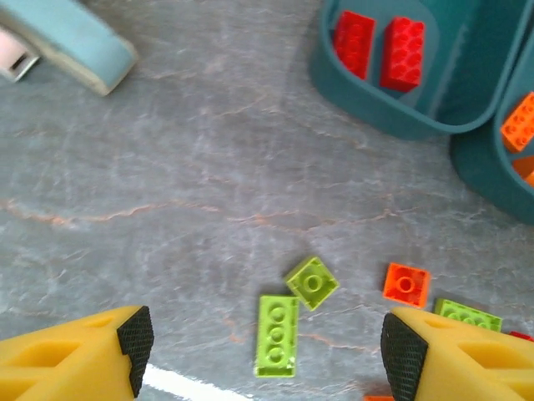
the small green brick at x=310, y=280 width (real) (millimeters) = 33
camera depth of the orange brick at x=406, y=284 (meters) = 0.286
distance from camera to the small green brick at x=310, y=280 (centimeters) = 27.2
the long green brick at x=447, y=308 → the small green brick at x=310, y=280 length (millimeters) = 140
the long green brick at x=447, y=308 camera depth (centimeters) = 30.3
